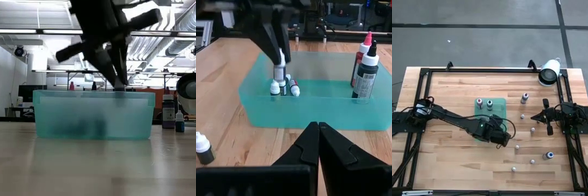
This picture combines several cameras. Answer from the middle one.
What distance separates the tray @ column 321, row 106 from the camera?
It's 25.5 centimetres away.

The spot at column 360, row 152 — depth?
Close to 6.5 centimetres.

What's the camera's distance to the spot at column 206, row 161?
The camera is 23.5 centimetres from the spot at column 206, row 161.

